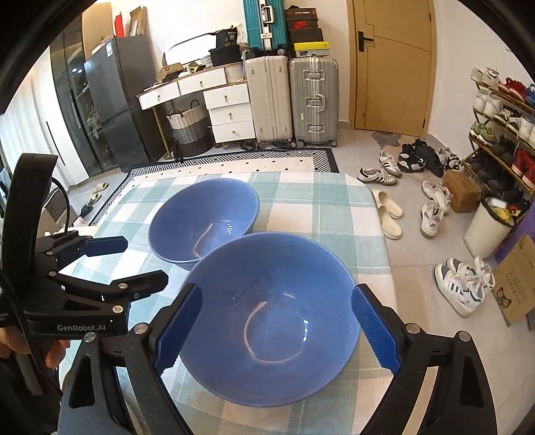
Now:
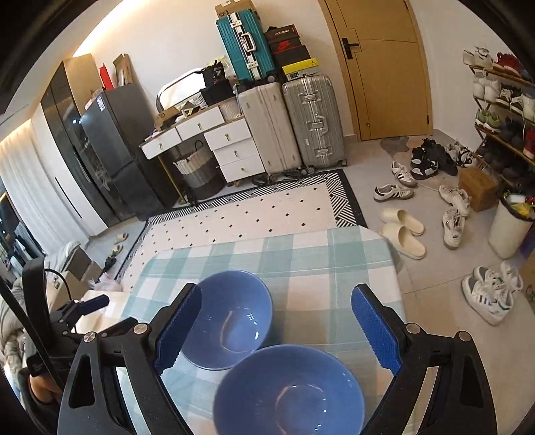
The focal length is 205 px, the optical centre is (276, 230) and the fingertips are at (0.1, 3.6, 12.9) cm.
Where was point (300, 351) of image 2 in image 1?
[286, 241]
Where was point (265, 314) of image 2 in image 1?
[247, 219]
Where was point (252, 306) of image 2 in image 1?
[233, 218]
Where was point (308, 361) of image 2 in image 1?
[293, 254]
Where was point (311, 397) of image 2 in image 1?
[290, 316]
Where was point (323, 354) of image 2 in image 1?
[310, 243]
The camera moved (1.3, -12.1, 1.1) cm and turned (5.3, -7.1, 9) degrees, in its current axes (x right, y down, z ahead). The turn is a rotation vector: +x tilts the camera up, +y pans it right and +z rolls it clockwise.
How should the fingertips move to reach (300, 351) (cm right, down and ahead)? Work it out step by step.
Same point in image 1: (286, 241)
Lens distortion: too large to triangulate
Estimated depth ≈ 22.5 cm
Right of the camera ≈ 3.0 cm
Down from the camera ≈ 15.3 cm
Offset = (right, down, depth) − fingertips = (3.0, 15.3, 22.5) − (0.1, 3.6, 12.9) = (2.9, 11.7, 9.6) cm
Between the fingers? no
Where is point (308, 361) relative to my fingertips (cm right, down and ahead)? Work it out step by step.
Same point in image 1: (293, 254)
Lens distortion: too large to triangulate
Estimated depth ≈ 22.6 cm
Right of the camera ≈ 4.1 cm
Down from the camera ≈ 17.2 cm
Offset = (right, down, depth) − fingertips = (4.1, 17.2, 22.6) − (0.1, 3.6, 12.9) = (4.0, 13.6, 9.7) cm
Between the fingers? no
